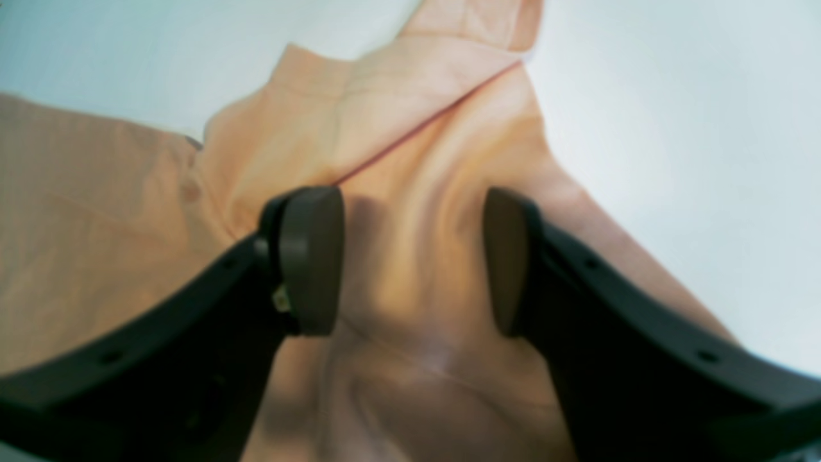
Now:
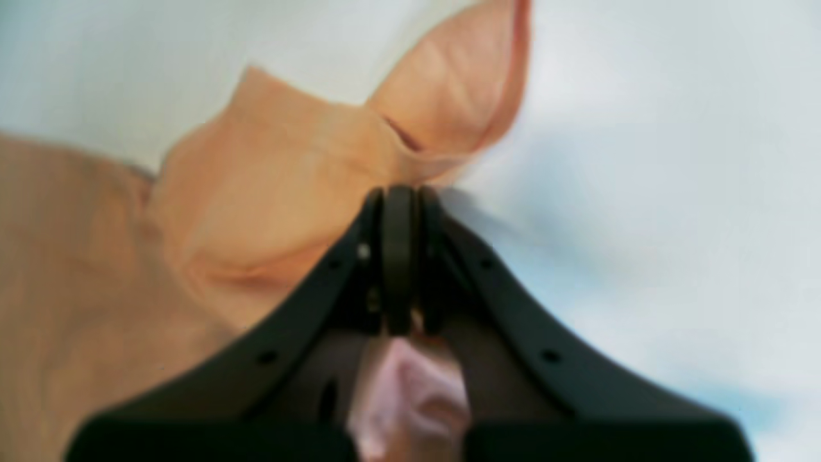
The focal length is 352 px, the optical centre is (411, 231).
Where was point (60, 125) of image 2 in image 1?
[102, 102]
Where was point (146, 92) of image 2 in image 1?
[188, 70]
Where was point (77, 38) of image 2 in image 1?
[129, 25]
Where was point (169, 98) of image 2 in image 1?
[209, 75]
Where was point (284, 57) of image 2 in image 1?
[322, 35]
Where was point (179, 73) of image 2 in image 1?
[221, 52]
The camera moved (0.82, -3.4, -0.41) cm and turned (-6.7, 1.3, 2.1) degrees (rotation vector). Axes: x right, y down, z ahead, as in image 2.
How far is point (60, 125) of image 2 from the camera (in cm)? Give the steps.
In image 1: (102, 102)
Lens distortion: small
With the camera's turn undone = (102, 102) rotated by (6.7, -1.3, -2.1) degrees = (66, 62)
Disparity in y = 62 − 125 = -63 px
Pixels from centre = 62 − 231 = -169 px
Depth = (focal length × move down − pixels from centre × move ahead) / disparity = (352 × (-3.4) − (-169) × (-0.41)) / (-63) = (-1196.8 − 69.29) / (-63) = -1266.09 / (-63) = 20.1 cm
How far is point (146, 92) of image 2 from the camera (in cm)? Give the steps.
In image 1: (188, 70)
Lens distortion: small
With the camera's turn undone = (188, 70) rotated by (6.7, -1.3, -2.1) degrees = (155, 23)
Disparity in y = 23 − 92 = -69 px
Pixels from centre = 23 − 231 = -208 px
Depth = (focal length × move down − pixels from centre × move ahead) / disparity = (352 × (-3.4) − (-208) × (-0.41)) / (-69) = (-1196.8 − 85.28) / (-69) = -1282.08 / (-69) = 18.6 cm
